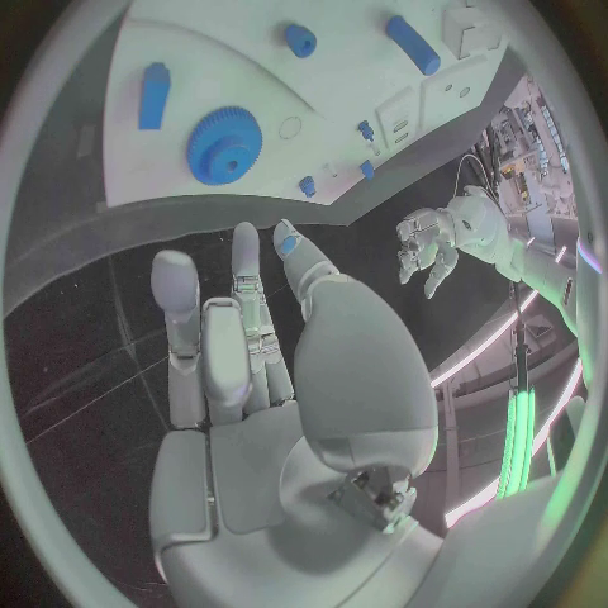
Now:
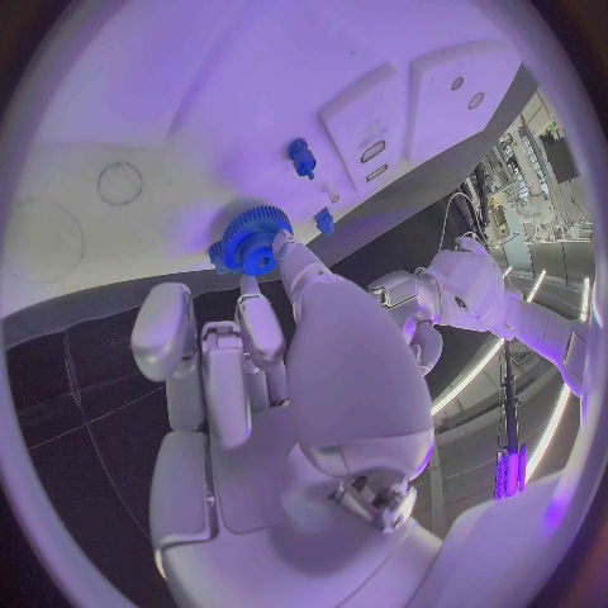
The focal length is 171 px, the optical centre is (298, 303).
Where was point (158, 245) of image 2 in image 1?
[280, 169]
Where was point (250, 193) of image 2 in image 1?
[335, 146]
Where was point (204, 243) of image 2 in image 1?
[300, 175]
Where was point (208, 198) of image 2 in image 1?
[317, 145]
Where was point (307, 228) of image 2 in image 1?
[354, 173]
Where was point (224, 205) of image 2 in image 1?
[321, 151]
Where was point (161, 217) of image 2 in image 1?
[293, 150]
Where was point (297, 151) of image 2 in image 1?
[363, 126]
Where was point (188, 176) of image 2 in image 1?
[316, 131]
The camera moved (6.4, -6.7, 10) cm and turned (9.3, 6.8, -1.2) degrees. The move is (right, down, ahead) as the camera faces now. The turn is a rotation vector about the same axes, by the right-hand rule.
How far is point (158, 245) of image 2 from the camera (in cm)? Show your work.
In image 1: (280, 169)
Lens distortion: too large to triangulate
Depth ≈ 10.2 cm
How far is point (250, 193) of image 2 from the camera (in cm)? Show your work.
In image 1: (335, 146)
Lens distortion: too large to triangulate
Depth ≈ 11.4 cm
